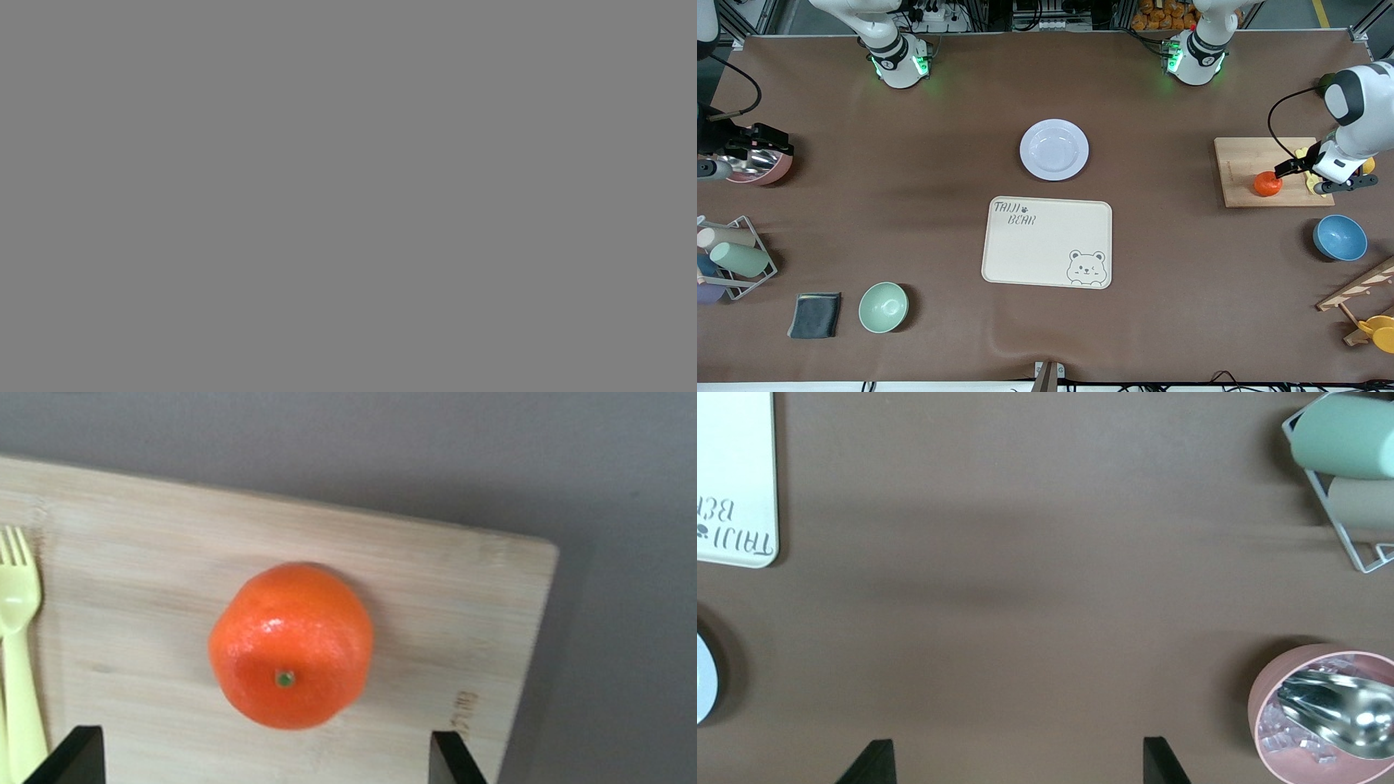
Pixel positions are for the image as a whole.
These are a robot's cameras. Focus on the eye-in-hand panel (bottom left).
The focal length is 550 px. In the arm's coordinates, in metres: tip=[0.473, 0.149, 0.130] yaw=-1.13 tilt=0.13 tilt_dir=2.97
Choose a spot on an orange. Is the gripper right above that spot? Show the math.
Orange: at (292, 647)
Where the gripper would land: (292, 664)
Error right in the picture ≈ 0.000 m
Error up in the picture ≈ 0.007 m
Picture right, in the arm's axes = (cos(yaw), sin(yaw)) = (cos(-1.13), sin(-1.13)) = (0.427, -0.904)
Picture up, in the arm's axes = (-sin(yaw), cos(yaw)) = (0.904, 0.427)
Move = error right × picture right + error up × picture up = 0.000 × (0.427, -0.904) + 0.007 × (0.904, 0.427) = (0.006, 0.003) m
New position = tip + move = (0.473, 0.149) + (0.006, 0.003) = (0.479, 0.152) m
Length of the move = √(0.006² + 0.003²) = 0.007 m
Lined up (within 0.02 m)? 0.007 < 0.02, so yes
